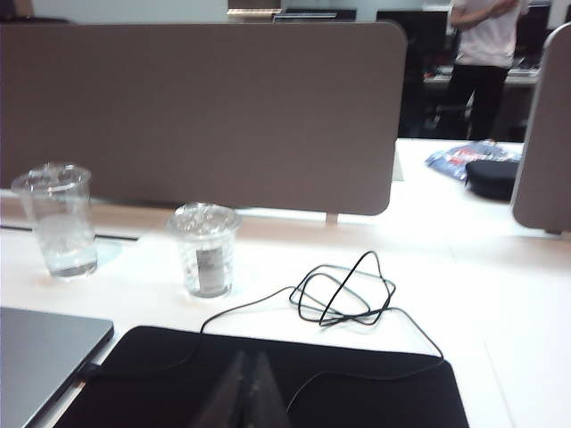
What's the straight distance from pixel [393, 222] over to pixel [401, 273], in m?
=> 0.182
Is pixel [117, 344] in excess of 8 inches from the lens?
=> Yes.
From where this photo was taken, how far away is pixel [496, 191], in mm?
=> 862
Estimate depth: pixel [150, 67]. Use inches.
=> 27.0
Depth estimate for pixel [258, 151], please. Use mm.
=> 717
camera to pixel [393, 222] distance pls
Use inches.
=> 30.2
